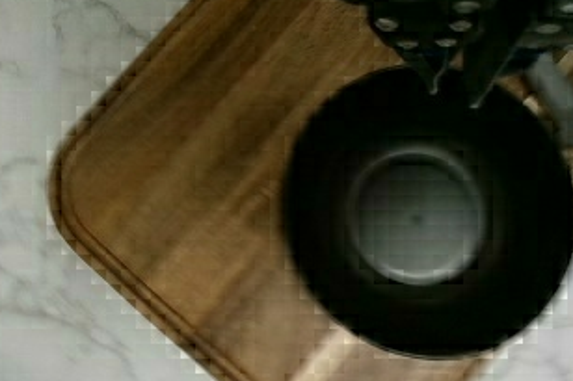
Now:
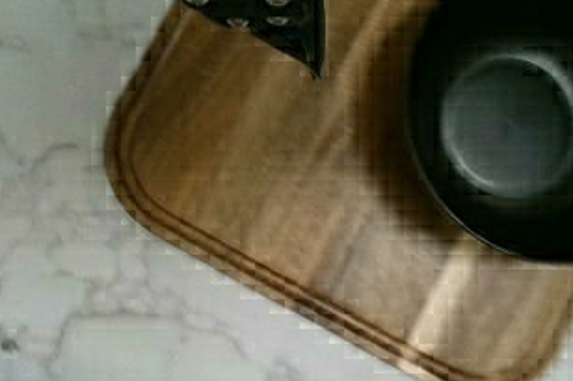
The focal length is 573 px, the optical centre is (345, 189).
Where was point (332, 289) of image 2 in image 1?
[218, 333]
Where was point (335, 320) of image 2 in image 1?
[216, 364]
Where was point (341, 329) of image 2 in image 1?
[219, 374]
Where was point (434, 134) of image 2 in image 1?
[340, 209]
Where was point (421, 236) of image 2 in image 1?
[311, 302]
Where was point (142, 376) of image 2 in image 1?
[41, 373]
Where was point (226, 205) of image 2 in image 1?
[141, 237]
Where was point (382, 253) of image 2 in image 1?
[271, 310]
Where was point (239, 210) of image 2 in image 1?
[151, 244]
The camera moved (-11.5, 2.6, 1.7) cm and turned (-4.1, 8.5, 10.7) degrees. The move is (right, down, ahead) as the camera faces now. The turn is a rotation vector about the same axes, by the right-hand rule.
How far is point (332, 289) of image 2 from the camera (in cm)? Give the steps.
Match in image 1: (218, 333)
Lens distortion: small
Without the rotation = (218, 333) rotated by (4.1, -8.5, -10.7) degrees = (155, 325)
Disparity in x = 155 - 332 = -177 px
Pixels from centre = 155 - 345 = -190 px
Depth = (focal length · move right - pixels from centre · move ahead) / disparity = (573 · (-11.5) - (-190) · 1.7) / (-177) = (-6589.5 - (-323)) / (-177) = -6266.5 / (-177) = 35.4 cm
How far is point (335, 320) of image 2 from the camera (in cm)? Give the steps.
Match in image 1: (216, 364)
Lens distortion: small
Without the rotation = (216, 364) rotated by (4.1, -8.5, -10.7) degrees = (160, 356)
Disparity in x = 160 - 335 = -175 px
Pixels from centre = 160 - 345 = -185 px
Depth = (focal length · move right - pixels from centre · move ahead) / disparity = (573 · (-11.5) - (-185) · 1.7) / (-175) = (-6589.5 - (-314.5)) / (-175) = -6275 / (-175) = 35.9 cm
